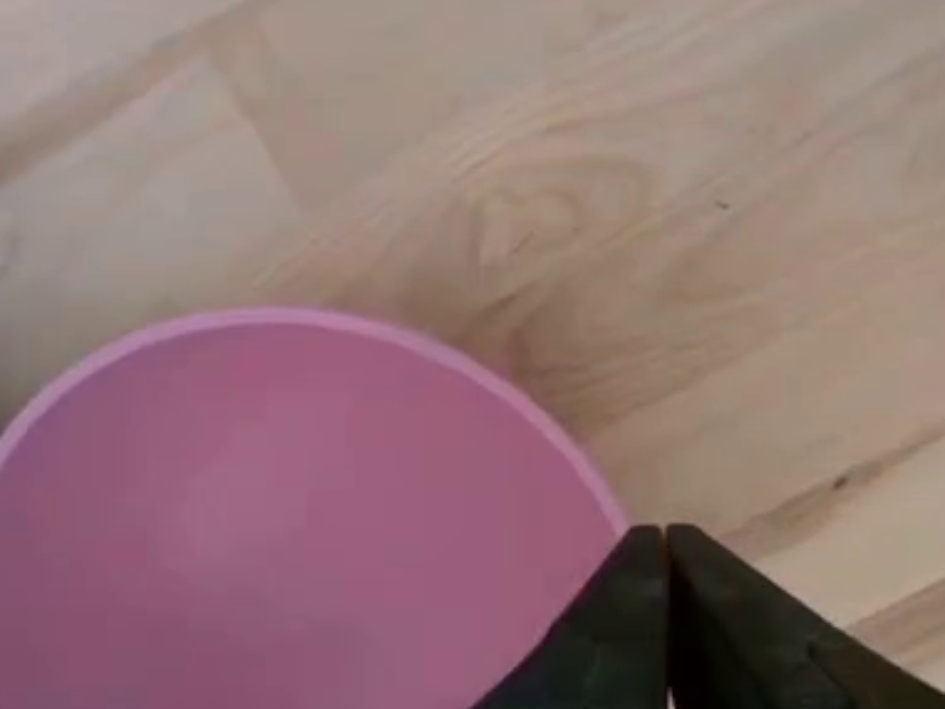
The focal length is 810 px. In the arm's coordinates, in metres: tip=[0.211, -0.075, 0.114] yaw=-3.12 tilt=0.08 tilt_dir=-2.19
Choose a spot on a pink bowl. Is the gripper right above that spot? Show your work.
Pink bowl: at (293, 526)
Spot straight below the gripper: (605, 373)
Offset right in the image ≈ -0.091 m
Offset up in the image ≈ -0.044 m
Image right, in the arm's axes = (cos(yaw), sin(yaw)) = (cos(-3.12), sin(-3.12)) = (-1.000, -0.022)
Image up, in the arm's axes = (-sin(yaw), cos(yaw)) = (0.022, -1.000)
Move = offset right * image right + offset up * image up = -0.091 * (-1.000, -0.022) + (-0.044) * (0.022, -1.000) = (0.090, 0.046) m
Target = tip + move = (0.211, -0.075) + (0.090, 0.046) = (0.301, -0.029) m
Distance to move = sqrt(0.090^2 + 0.046^2) = 0.101 m
Lined up (within 0.02 m)? 0.101 >= 0.02, so no
